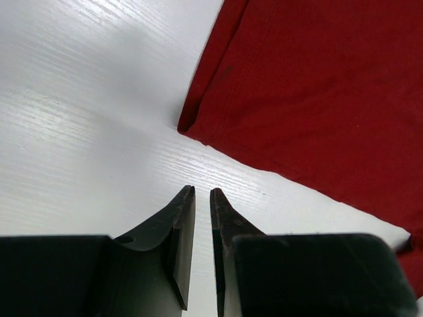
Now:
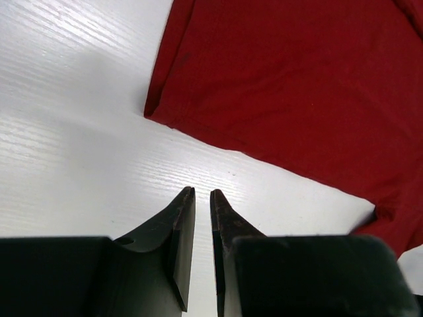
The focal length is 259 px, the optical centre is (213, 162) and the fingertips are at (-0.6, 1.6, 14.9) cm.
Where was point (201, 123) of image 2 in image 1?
[238, 142]
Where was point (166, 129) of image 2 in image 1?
[200, 145]
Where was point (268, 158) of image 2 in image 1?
[303, 180]
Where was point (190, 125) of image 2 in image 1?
[225, 143]
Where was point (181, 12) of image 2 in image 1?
[228, 22]
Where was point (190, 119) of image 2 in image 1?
[226, 138]
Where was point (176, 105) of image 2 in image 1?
[213, 123]
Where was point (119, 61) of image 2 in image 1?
[158, 70]
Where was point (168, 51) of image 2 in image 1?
[210, 63]
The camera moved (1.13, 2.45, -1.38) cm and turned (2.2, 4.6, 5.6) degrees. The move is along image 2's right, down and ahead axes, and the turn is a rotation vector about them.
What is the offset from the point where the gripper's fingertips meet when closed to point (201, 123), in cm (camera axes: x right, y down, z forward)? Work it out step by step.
Match in image 1: (238, 142)
Lens distortion: small
With the camera's turn undone = (238, 142) rotated by (-2.2, -4.6, -5.6) degrees = (216, 151)
Parallax in y = 151 - 123 = 28 px
Pixels from centre = 151 - 162 = -11 px
Depth = (focal length * move down - pixels from centre * move ahead) / parallax = (259 * 2.45 - (-11) * (-1.38)) / 28 = (634.55 - 15.18) / 28 = 619.37 / 28 = 22.1 cm
Right of the camera = (x - centre x) * depth / focal length = (201 - 213) * 22.1 / 259 = -1.0 cm
Down from the camera = (y - centre y) * depth / focal length = (123 - 162) * 22.1 / 259 = -3.3 cm
Offset = (right, down, depth) - fingertips = (-1.0, -3.3, 22.1) - (-0.6, 1.6, 14.9) = (-0.4, -4.9, 7.2) cm
Between the fingers? no
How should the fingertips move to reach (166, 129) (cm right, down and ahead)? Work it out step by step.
Match in image 1: (200, 145)
Lens distortion: small
With the camera's turn undone = (200, 145) rotated by (-2.2, -4.6, -5.6) degrees = (178, 157)
Parallax in y = 157 - 129 = 28 px
Pixels from centre = 157 - 162 = -5 px
Depth = (focal length * move down - pixels from centre * move ahead) / parallax = (259 * 2.45 - (-5) * (-1.38)) / 28 = (634.55 - 6.9) / 28 = 627.65 / 28 = 22.4 cm
Right of the camera = (x - centre x) * depth / focal length = (166 - 213) * 22.4 / 259 = -4.1 cm
Down from the camera = (y - centre y) * depth / focal length = (129 - 162) * 22.4 / 259 = -2.9 cm
Offset = (right, down, depth) - fingertips = (-4.1, -2.9, 22.4) - (-0.6, 1.6, 14.9) = (-3.5, -4.5, 7.5) cm
Between the fingers? no
